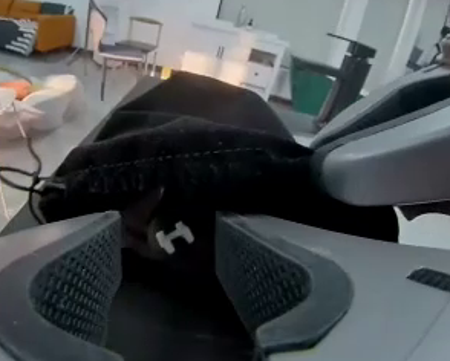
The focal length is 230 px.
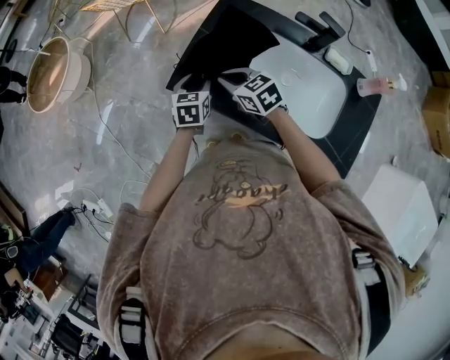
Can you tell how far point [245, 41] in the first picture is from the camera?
2.11 meters
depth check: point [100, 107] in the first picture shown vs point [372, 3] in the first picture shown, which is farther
Point [372, 3] in the first picture shown
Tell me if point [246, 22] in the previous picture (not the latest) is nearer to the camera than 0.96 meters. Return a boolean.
False
